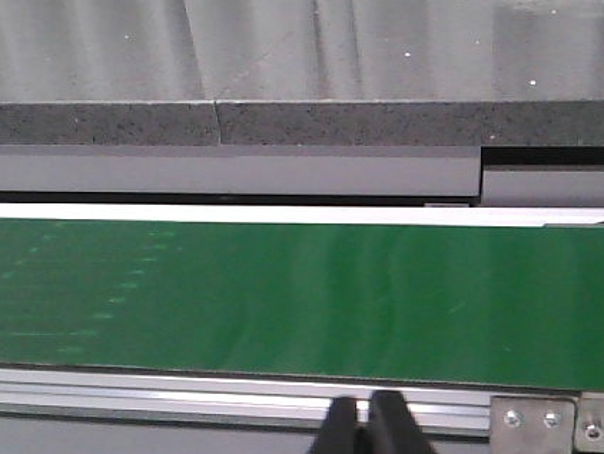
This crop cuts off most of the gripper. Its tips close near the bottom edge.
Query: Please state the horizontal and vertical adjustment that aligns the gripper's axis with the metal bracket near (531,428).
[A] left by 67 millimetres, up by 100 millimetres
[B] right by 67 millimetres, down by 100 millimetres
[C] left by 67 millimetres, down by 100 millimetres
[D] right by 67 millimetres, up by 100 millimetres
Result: B
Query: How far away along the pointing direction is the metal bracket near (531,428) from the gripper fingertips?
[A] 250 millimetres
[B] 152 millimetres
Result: B
